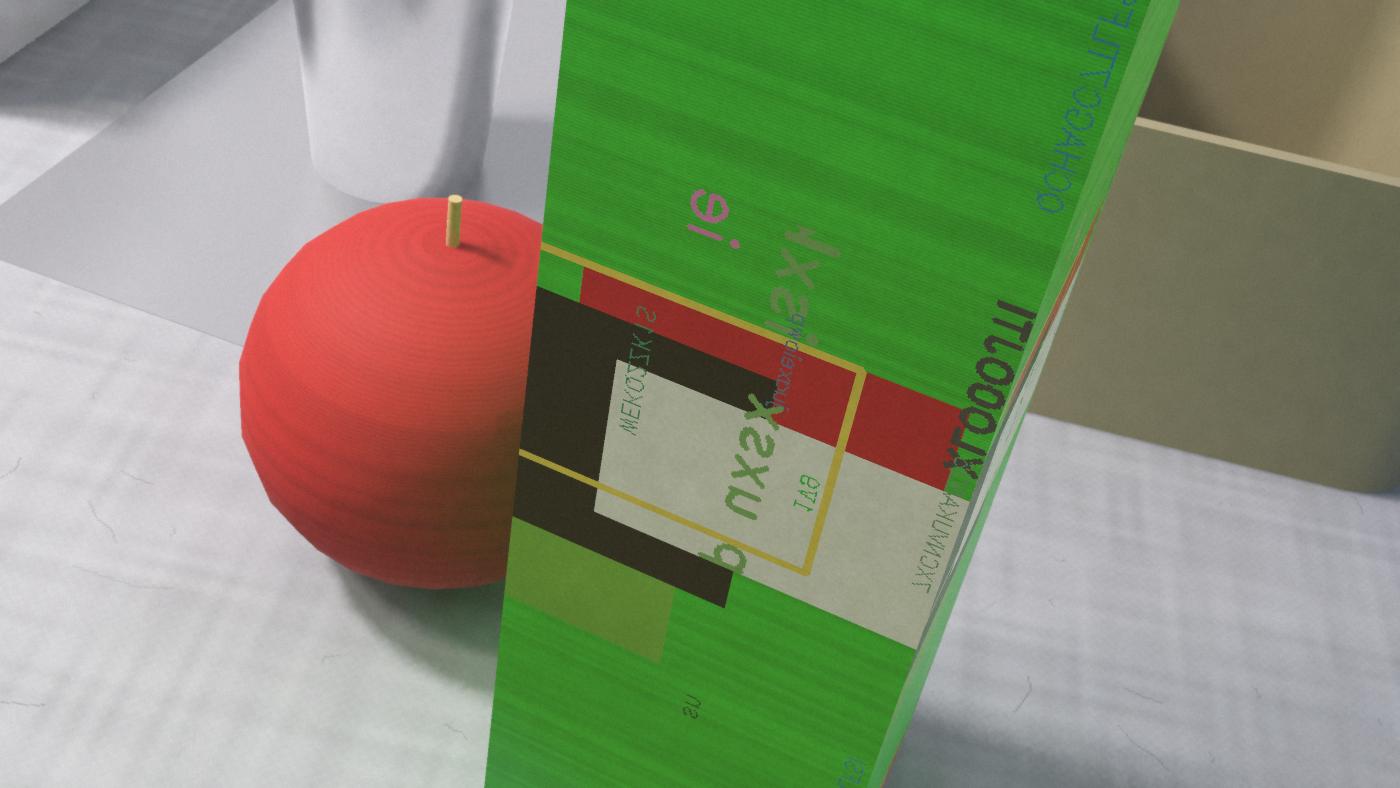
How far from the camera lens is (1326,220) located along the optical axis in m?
0.358

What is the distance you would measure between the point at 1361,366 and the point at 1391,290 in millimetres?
22

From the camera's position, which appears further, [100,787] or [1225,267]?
[1225,267]

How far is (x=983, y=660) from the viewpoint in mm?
341

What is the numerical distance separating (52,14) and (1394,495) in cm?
40.0

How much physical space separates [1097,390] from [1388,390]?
68mm

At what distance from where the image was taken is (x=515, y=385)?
289mm

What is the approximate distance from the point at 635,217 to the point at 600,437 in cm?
3.6

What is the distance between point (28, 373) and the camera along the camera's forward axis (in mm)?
364

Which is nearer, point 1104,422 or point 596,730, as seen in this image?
point 596,730

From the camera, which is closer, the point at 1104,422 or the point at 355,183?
the point at 1104,422

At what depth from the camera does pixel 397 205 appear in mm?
315

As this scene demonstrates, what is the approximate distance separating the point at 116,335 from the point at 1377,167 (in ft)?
1.202

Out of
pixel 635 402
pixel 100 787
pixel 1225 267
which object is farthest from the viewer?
pixel 1225 267

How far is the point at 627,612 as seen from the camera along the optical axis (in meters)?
0.233

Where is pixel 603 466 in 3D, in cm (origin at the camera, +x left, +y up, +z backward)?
(1.3, -1.0, -21.8)

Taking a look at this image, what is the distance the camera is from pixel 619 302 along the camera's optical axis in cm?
20.1

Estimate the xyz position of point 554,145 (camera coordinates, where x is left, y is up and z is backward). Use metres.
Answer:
(0.017, 0.030, -0.191)

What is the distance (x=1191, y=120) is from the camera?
0.511 meters

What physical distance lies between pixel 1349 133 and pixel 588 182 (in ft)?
1.249

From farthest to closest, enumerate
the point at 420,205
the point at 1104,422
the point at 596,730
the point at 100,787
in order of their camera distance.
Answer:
1. the point at 1104,422
2. the point at 420,205
3. the point at 100,787
4. the point at 596,730

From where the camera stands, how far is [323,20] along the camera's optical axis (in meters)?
0.400

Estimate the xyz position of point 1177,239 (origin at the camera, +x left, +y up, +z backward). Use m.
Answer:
(-0.110, 0.036, -0.369)
